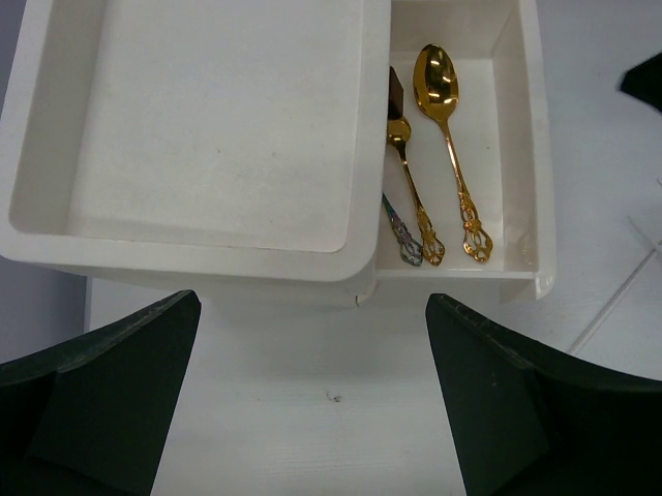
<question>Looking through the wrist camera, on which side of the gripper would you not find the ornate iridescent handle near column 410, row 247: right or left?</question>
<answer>left</answer>
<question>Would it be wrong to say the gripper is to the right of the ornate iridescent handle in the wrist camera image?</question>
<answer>yes</answer>
